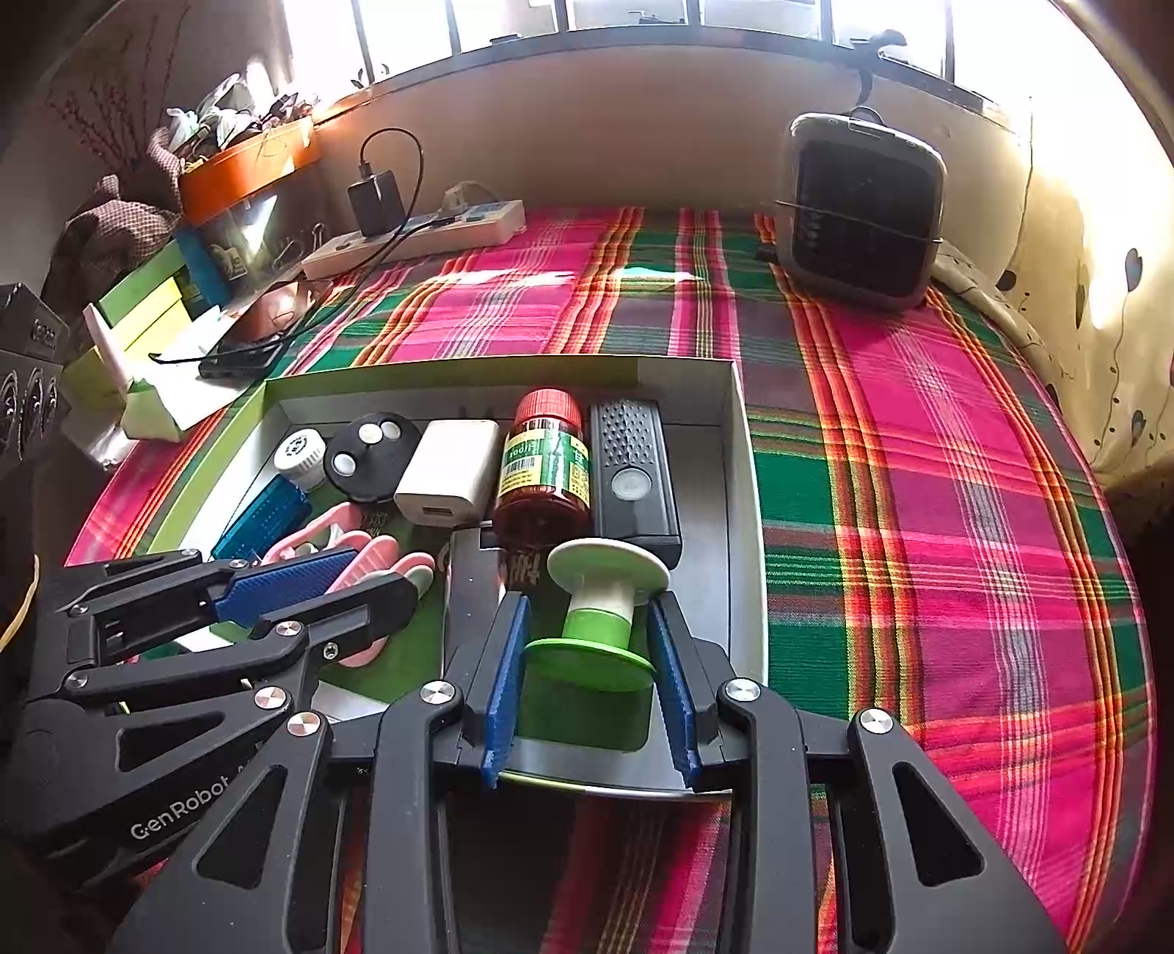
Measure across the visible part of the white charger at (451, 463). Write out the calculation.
True size: about 4.3 cm
Endpoints: (432, 526), (465, 420)
Size in the image = sqrt((465 - 432)^2 + (526 - 420)^2) = 111 px
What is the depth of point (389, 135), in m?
0.41
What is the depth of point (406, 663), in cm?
13.3
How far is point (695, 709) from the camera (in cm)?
7.2
